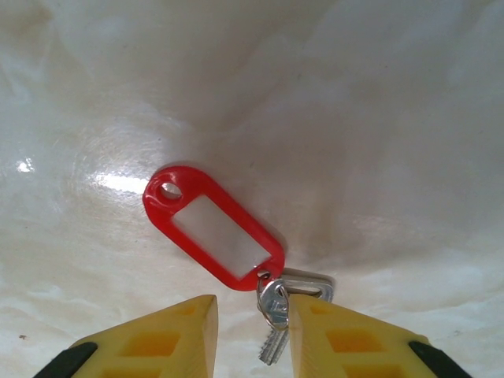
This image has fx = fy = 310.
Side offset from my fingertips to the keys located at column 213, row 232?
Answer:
1.2 cm left.
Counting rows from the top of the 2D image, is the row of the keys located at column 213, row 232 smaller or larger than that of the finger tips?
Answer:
Smaller.
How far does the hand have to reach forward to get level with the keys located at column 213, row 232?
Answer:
0.9 cm.
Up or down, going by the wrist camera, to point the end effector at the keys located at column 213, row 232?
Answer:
Up.
